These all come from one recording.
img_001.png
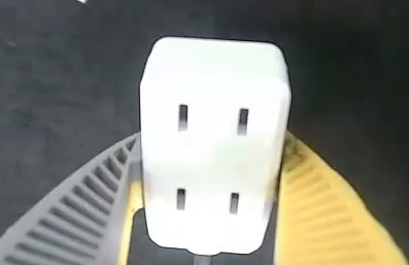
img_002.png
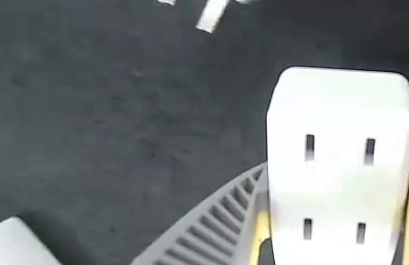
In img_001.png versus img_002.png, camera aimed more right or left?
right
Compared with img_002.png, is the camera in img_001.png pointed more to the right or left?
right
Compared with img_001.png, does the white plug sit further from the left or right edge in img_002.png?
left
